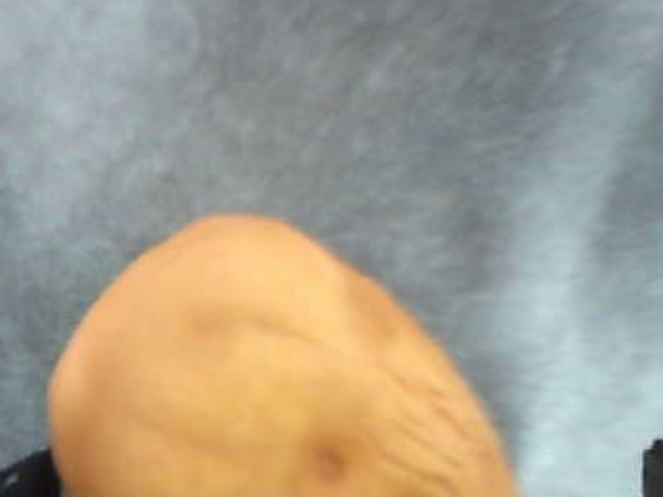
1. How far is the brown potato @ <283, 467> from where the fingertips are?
The Euclidean distance from the gripper fingertips to the brown potato @ <283, 467> is 2.4 centimeters.
